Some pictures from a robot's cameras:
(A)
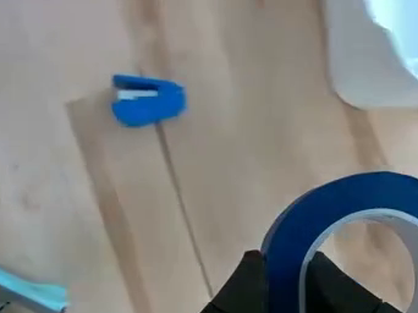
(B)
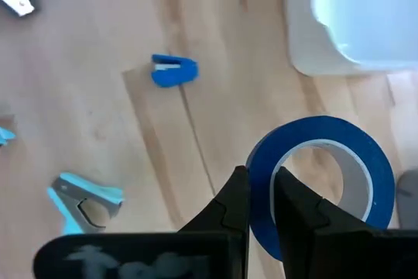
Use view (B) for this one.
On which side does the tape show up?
Right
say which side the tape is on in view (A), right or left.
Right
